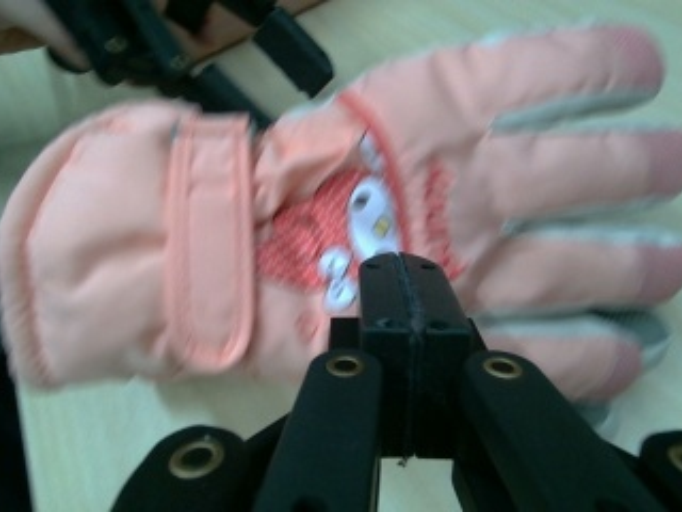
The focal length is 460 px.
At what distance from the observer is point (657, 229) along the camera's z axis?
7.74 inches

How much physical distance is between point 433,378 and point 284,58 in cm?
19.6

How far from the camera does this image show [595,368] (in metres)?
0.115

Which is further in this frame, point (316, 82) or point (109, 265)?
point (316, 82)

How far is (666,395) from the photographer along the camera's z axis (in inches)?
6.39

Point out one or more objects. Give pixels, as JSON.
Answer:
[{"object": "pink glove", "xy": [346, 214]}]

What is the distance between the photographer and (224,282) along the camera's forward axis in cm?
13.9

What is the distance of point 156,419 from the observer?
7.79 inches

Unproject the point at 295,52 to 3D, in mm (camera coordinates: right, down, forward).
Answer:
(-22, -97, 221)

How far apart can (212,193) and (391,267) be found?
69 millimetres

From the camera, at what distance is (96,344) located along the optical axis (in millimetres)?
140

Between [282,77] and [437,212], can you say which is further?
[282,77]

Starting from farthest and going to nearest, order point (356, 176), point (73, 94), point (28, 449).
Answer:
point (73, 94) > point (28, 449) > point (356, 176)

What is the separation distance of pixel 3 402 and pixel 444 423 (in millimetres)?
334

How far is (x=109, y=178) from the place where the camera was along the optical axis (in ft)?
0.454

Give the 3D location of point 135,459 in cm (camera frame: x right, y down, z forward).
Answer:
(-8.4, 8.4, 19.1)

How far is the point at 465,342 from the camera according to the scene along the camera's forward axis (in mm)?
72

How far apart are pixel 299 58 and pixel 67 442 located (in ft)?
0.664
